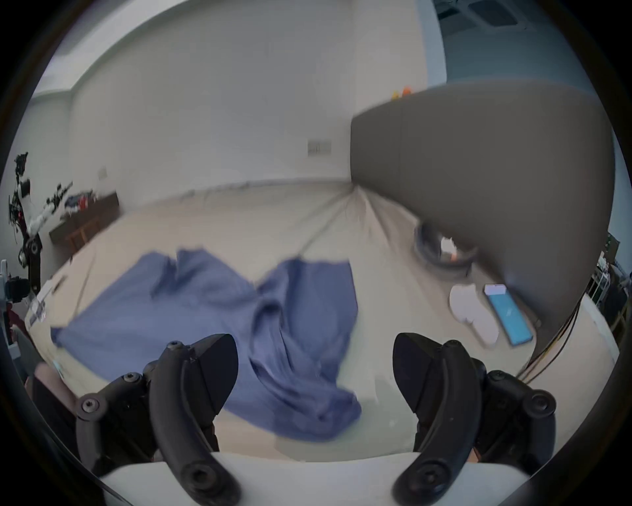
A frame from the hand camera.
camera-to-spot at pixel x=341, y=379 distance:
21.0 centimetres
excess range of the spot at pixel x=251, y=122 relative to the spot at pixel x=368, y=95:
20.6 centimetres
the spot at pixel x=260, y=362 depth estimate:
18.9 centimetres
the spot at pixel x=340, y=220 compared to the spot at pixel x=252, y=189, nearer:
The spot at pixel x=340, y=220
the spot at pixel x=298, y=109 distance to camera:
109.0 centimetres
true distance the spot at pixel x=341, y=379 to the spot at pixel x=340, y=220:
51.9 centimetres
